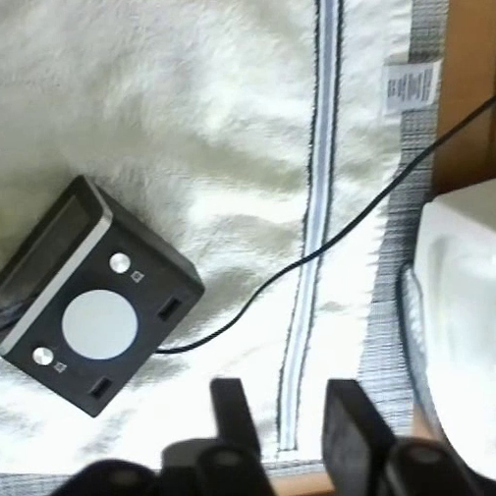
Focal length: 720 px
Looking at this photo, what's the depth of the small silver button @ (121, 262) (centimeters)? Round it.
37 centimeters
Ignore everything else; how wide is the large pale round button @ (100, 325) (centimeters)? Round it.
4 centimeters
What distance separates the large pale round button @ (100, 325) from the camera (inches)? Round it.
15 inches
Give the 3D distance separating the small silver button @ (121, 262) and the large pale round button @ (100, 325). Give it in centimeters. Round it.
4 centimeters
